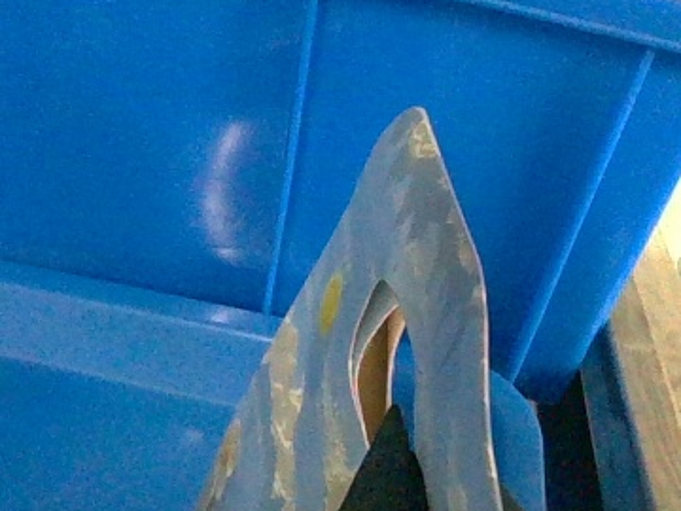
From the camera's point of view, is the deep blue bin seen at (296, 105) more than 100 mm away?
yes

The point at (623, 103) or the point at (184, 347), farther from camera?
the point at (184, 347)

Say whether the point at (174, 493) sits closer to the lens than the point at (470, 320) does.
no

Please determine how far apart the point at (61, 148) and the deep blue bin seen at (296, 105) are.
90 mm

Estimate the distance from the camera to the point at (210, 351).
287 mm

